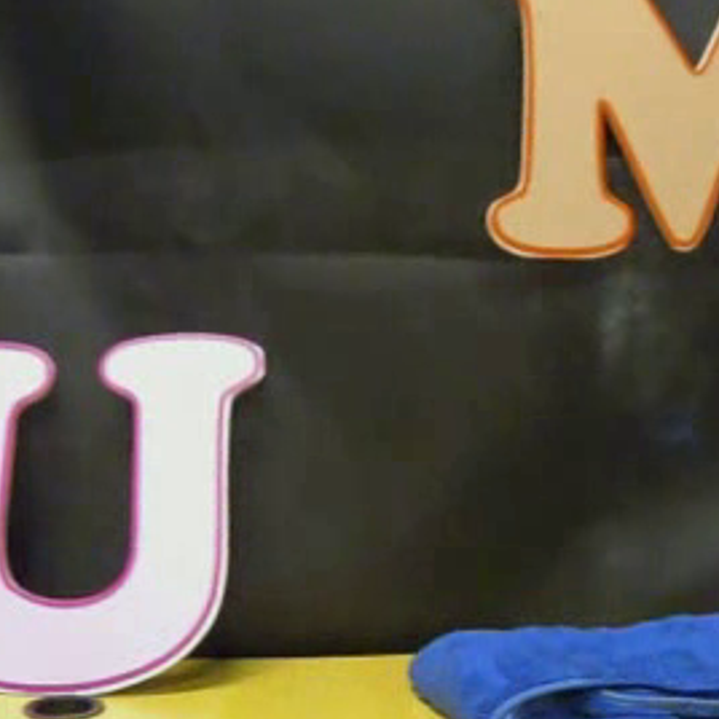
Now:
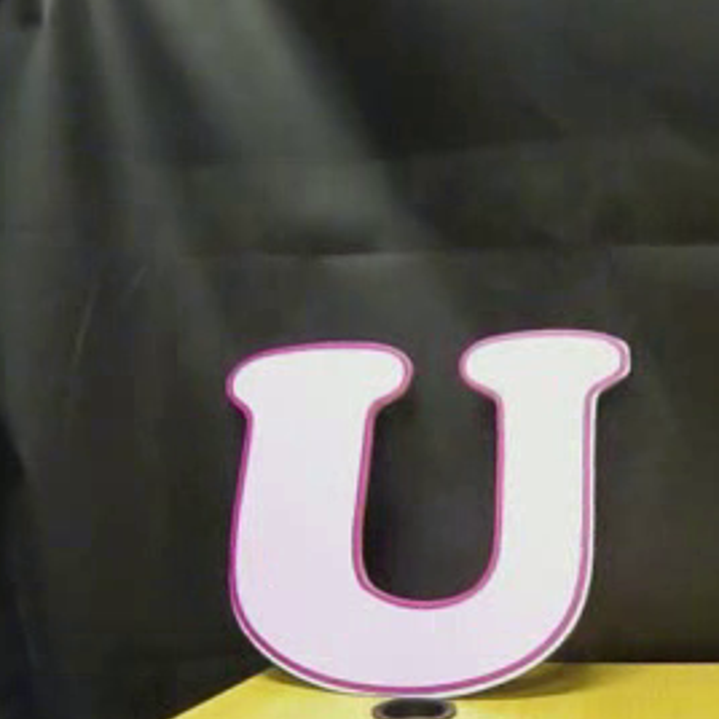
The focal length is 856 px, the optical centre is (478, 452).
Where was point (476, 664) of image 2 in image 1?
[118, 661]
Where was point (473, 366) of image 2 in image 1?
[113, 367]
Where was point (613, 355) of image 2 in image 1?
[247, 359]
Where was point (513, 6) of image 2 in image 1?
[188, 13]
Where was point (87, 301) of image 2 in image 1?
out of view
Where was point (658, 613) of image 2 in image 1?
[302, 609]
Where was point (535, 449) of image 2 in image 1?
[171, 450]
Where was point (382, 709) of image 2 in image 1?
[33, 707]
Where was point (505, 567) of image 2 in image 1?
[143, 565]
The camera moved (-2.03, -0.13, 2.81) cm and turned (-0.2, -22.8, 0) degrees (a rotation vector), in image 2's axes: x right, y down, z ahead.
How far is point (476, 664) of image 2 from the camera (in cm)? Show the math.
Match in image 1: (118, 661)
Lens distortion: too large to triangulate
Depth by eye ~ 60.4 cm
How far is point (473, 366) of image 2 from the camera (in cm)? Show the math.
Match in image 1: (113, 367)
Lens distortion: too large to triangulate
Depth by eye ~ 70.2 cm
